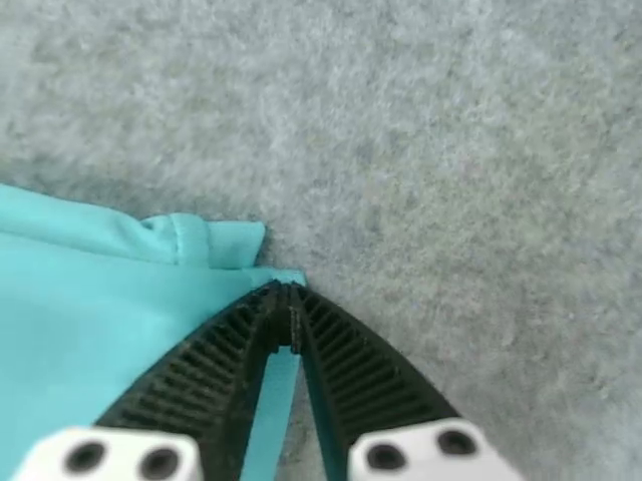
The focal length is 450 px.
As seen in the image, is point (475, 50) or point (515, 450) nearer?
point (475, 50)

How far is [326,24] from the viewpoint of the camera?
0.10m

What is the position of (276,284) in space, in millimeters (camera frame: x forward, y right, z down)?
(120, -10, 13)

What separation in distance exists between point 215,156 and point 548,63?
8.4cm

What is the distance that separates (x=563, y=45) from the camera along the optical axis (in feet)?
0.36

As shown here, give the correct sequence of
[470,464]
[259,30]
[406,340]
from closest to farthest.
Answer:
[470,464], [259,30], [406,340]

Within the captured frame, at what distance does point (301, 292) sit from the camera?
0.12 meters

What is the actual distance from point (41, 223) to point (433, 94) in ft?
0.32

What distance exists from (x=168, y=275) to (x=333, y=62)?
2.57 inches

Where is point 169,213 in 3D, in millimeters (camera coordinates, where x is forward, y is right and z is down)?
(115, -37, -5)

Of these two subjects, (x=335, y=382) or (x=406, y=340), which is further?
(x=406, y=340)

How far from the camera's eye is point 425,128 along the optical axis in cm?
11.3

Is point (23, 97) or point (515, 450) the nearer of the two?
point (23, 97)

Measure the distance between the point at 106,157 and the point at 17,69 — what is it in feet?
0.09

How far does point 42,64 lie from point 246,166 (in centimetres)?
5.1

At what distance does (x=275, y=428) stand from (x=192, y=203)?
0.223 feet

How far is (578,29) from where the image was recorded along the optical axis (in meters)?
0.11

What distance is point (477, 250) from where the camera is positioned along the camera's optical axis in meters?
0.12

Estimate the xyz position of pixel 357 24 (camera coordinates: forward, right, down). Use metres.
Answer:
(0.105, 0.010, -0.049)

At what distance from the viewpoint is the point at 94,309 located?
11.3cm

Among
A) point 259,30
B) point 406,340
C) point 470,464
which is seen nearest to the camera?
point 470,464

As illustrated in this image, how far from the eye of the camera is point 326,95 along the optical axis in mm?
109

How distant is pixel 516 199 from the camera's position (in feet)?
0.39
